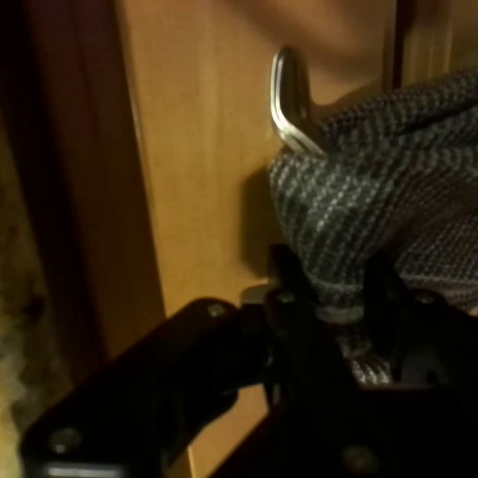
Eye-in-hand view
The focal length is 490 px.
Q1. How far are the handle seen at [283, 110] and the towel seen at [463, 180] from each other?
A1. Around 0.062 m, point to point.

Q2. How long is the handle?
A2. Around 0.032 m, longest side.

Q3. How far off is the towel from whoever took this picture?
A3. Roughly 0.155 m from the viewpoint.

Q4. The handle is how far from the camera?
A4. Somewhere near 0.155 m.

